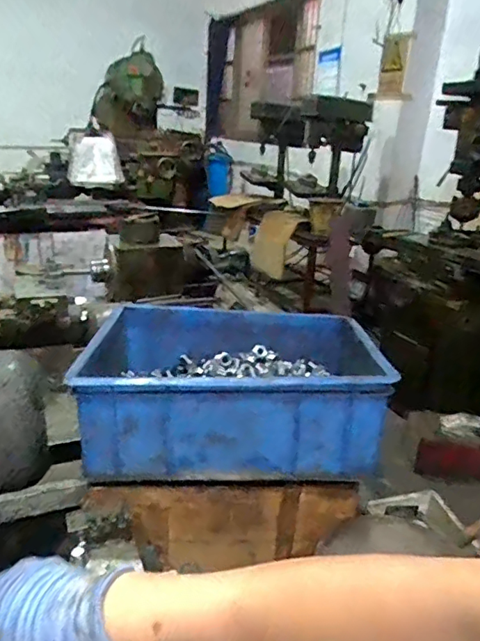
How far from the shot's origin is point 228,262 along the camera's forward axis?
1559mm

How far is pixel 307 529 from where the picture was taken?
69.9 centimetres

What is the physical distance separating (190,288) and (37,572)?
1107mm

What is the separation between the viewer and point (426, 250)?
244.4 centimetres

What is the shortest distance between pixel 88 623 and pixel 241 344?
0.599 meters

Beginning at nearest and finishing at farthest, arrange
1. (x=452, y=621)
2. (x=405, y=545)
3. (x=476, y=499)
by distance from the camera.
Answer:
(x=452, y=621) < (x=405, y=545) < (x=476, y=499)

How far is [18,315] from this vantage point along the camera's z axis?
1237 millimetres

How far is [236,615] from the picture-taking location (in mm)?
306

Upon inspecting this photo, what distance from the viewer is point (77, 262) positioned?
2.819 m

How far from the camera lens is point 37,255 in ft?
8.891

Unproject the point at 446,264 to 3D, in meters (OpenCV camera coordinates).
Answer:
(0.890, -0.242, 2.229)

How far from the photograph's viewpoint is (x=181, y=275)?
4.604 ft

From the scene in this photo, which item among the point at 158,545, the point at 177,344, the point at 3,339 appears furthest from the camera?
the point at 3,339

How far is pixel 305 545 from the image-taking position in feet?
2.342

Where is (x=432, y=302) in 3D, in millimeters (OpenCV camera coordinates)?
(922, -86, 2485)

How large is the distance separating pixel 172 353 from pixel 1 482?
0.331m

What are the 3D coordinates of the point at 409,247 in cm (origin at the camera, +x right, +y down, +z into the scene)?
(82.3, -35.4, 252.3)

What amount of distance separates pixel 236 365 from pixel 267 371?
0.231 ft

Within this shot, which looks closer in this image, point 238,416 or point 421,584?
point 421,584

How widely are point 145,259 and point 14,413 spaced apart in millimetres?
741

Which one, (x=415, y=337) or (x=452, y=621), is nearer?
(x=452, y=621)

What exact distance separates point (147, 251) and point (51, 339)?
0.336 m

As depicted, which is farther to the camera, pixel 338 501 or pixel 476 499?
pixel 476 499
